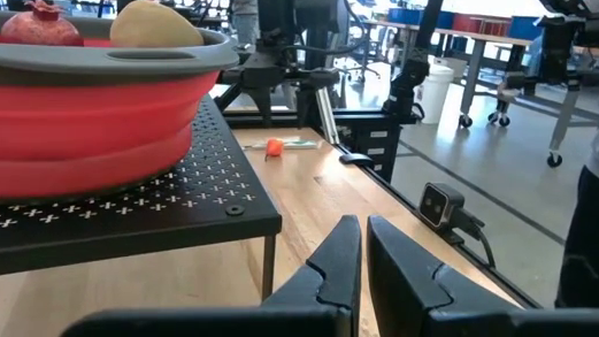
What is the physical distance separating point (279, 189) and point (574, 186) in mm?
3230

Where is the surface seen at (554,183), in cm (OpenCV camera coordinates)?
(210.4, 12.4, 290.4)

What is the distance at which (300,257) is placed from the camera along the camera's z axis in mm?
402

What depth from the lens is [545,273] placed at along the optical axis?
5.974 feet

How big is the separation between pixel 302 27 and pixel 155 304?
1.362ft

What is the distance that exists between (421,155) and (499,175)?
26.35 inches

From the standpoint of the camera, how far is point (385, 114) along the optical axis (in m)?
0.916

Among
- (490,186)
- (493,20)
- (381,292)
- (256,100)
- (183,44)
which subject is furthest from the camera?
(493,20)

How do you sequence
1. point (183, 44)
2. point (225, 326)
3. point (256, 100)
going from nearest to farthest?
point (225, 326), point (183, 44), point (256, 100)

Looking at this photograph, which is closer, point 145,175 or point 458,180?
point 145,175

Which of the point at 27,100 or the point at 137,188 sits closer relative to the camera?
the point at 27,100

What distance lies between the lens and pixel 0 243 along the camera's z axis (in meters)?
0.170

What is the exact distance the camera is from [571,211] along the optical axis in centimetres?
246.7

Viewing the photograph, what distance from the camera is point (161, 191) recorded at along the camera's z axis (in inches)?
8.74

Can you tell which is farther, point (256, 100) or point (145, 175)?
point (256, 100)

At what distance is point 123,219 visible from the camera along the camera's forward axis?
0.193 metres

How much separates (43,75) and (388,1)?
17.618 ft

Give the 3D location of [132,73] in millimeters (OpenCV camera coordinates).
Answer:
(-59, -34, 136)

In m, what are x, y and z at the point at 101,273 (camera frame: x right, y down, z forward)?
(-0.185, 0.098, 0.363)

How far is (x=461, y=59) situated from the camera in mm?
4940

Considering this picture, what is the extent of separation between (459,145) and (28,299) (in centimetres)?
378.9

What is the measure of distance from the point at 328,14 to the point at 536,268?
193.5 cm

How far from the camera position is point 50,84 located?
5.74 inches
